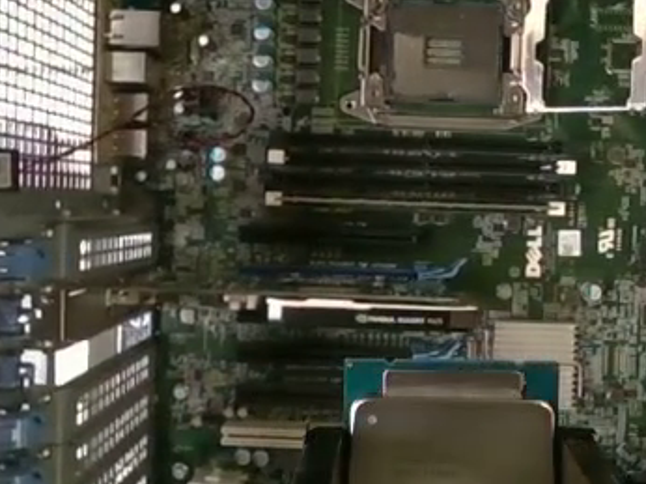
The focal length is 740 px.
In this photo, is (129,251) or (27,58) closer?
(27,58)

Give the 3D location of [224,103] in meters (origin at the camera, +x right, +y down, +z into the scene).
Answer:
(-0.049, -0.070, 0.381)

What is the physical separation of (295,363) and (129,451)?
0.292ft

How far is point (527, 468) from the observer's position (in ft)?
0.499

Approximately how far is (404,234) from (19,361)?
0.186 metres

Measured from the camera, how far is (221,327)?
38.8 centimetres

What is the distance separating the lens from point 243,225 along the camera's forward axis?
0.381 m

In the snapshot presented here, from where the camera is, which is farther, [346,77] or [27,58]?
[346,77]

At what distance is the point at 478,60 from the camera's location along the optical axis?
366 mm

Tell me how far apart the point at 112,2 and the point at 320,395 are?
0.714ft

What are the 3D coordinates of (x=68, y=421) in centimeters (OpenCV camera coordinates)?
(-9.6, 6.8, 29.2)

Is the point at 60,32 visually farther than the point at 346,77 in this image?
No

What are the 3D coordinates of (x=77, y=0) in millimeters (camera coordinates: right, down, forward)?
(-106, -105, 329)

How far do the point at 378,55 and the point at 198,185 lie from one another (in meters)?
0.113

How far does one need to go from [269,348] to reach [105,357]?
0.289ft

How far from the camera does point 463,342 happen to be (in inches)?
14.79

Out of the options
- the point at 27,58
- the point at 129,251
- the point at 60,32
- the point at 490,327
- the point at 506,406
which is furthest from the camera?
the point at 490,327

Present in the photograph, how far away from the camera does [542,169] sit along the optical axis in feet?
1.193

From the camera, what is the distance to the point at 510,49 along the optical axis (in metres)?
0.360

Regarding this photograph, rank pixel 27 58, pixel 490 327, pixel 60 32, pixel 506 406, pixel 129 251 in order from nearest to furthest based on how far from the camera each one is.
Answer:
1. pixel 506 406
2. pixel 27 58
3. pixel 60 32
4. pixel 129 251
5. pixel 490 327

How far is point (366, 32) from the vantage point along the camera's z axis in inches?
14.63

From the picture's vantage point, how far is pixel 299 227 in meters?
0.380

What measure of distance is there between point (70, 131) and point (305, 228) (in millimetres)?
120
